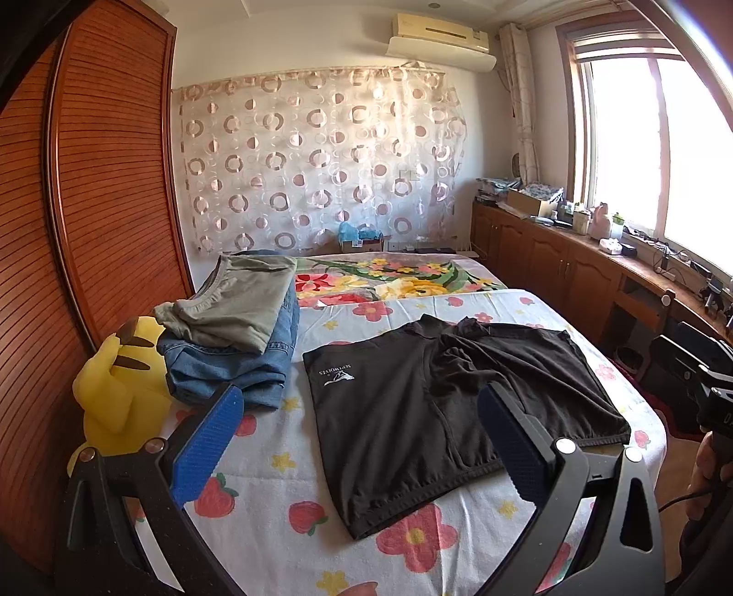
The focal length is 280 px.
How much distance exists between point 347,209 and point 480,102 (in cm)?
141.0

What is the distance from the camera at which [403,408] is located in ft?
0.951

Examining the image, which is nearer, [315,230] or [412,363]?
[412,363]

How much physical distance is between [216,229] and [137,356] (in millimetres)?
1691

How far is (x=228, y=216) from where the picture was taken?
1.864 m

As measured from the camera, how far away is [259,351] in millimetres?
293

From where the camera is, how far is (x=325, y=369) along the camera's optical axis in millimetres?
348

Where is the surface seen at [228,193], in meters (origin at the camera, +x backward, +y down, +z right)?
(-1.783, -0.846, -0.951)

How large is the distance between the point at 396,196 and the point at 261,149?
1.038 meters

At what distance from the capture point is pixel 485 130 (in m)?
1.760

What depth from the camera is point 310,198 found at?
75.39 inches

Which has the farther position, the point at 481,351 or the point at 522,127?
the point at 522,127

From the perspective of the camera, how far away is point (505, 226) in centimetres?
171.4

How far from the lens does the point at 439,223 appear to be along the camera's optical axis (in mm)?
2081

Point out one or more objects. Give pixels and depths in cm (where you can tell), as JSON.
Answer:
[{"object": "grey garment", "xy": [238, 303], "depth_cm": 32.6}, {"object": "yellow plush toy", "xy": [115, 390]}, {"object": "flower-print bed sheet", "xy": [284, 482], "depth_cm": 22.2}, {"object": "wooden wardrobe", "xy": [92, 206]}]

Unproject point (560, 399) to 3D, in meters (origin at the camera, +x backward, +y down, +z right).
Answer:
(-0.279, 0.112, 0.252)

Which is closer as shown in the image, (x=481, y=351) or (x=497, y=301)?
(x=481, y=351)

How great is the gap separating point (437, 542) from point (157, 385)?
60.0 cm
